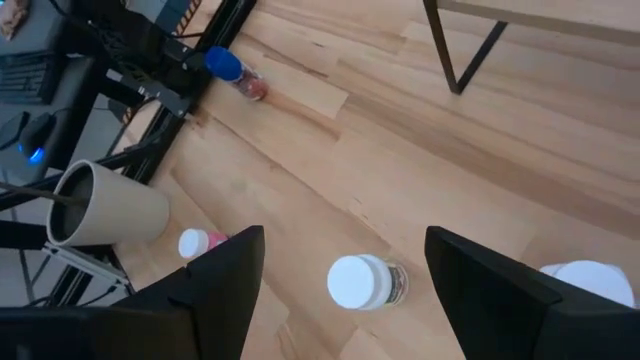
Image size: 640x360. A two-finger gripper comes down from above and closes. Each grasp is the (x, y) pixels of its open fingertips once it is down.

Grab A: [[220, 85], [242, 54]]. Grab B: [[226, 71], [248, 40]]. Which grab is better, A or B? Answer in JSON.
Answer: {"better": "A", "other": "finger_hits_object"}

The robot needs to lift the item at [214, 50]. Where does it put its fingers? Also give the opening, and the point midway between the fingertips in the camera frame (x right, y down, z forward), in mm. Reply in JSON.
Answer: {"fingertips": [[217, 85], [240, 51]], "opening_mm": 61, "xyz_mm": [-131, -170, 479]}

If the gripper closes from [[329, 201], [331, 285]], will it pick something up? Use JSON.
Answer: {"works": false, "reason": "slips"}

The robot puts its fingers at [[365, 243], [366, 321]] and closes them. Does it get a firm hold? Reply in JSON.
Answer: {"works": true}

